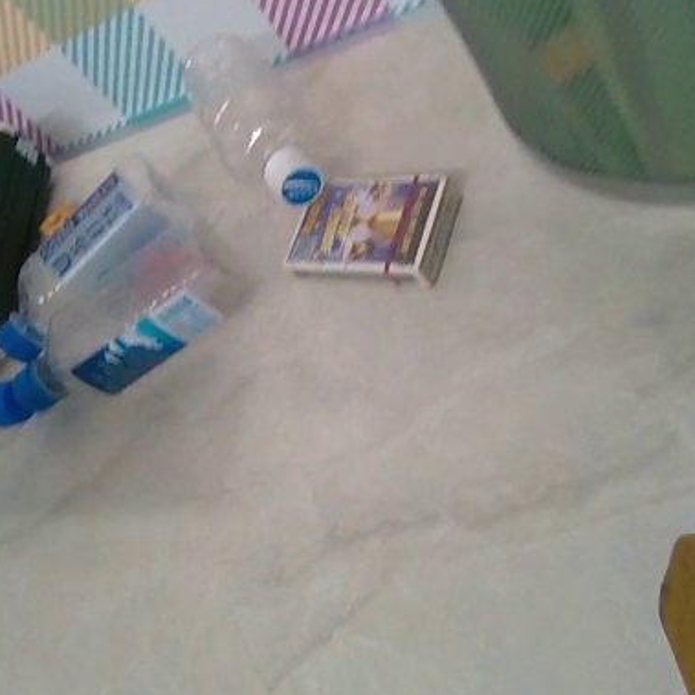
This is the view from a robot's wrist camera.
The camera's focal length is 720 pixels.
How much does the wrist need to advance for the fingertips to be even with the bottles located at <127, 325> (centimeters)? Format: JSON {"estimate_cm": 29.8}
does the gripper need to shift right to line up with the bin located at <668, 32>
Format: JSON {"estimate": true}
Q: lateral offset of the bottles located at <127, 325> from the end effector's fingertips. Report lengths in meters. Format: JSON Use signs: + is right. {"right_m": -0.097}
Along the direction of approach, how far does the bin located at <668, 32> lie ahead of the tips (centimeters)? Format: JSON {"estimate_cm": 18.9}
